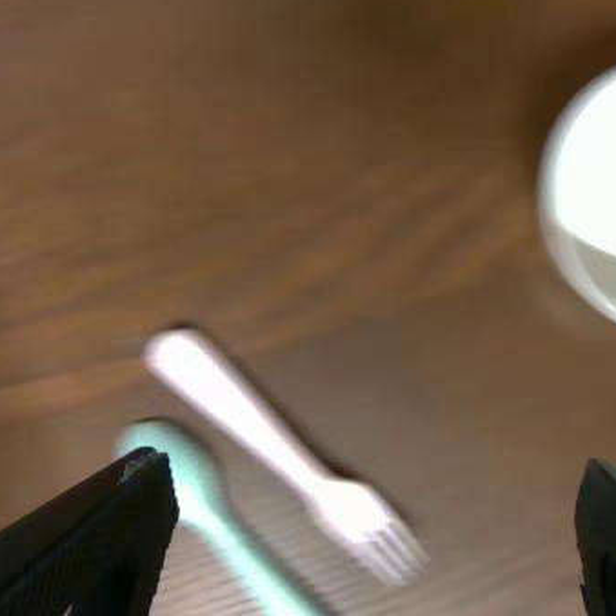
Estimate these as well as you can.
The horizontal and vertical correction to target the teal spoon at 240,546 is 6.1 cm to the left and 15.9 cm down.
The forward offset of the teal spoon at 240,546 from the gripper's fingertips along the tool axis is 13.2 cm.
